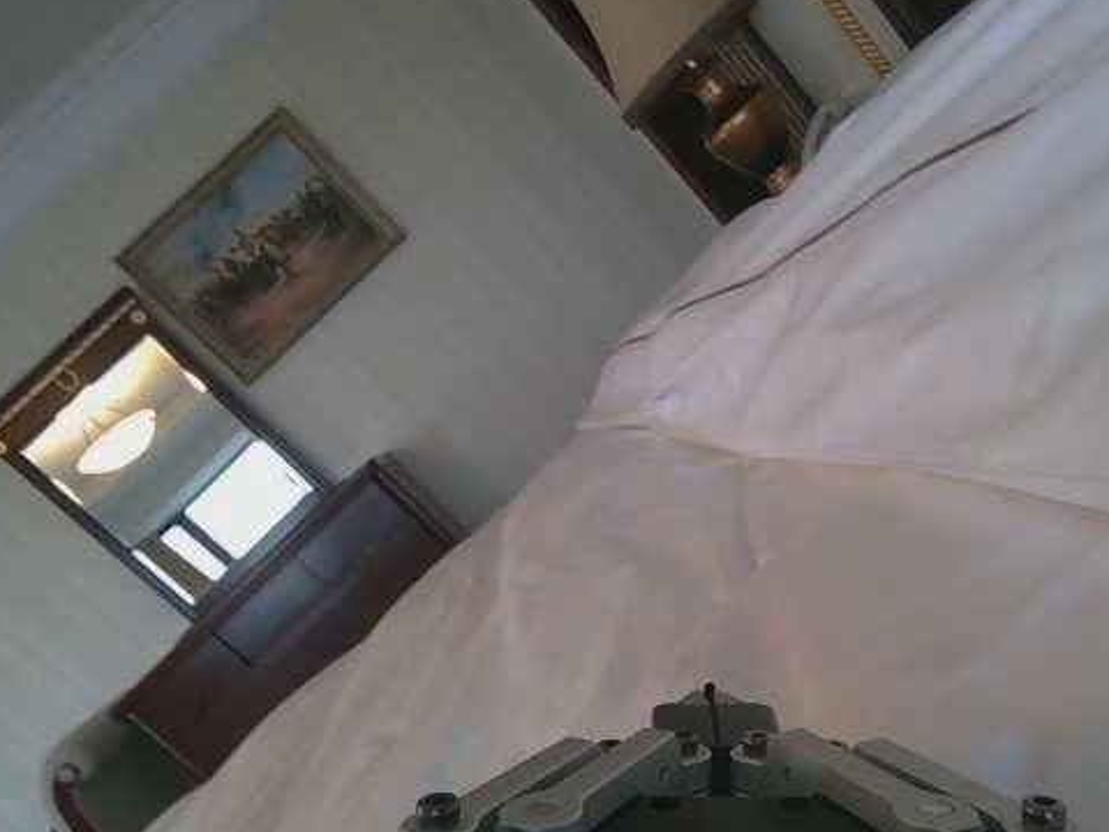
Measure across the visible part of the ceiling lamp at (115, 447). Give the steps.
Actual size ≈ 31.2 cm
Edges: (81, 473), (155, 418)
Size in pixels = √((155 − 81)² + (473 − 418)²) = 92 px
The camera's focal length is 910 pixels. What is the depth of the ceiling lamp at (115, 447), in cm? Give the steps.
Depth = focal length × actual size ÷ size in pixels = 910 × 31.2 ÷ 92 = 308.6 cm
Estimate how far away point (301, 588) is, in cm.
289.1
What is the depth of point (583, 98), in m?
3.35
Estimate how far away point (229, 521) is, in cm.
323.0
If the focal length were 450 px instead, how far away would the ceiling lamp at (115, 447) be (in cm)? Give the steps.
Depth = focal length × actual size ÷ size in pixels = 450 × 31.2 ÷ 92 = 152.6 cm
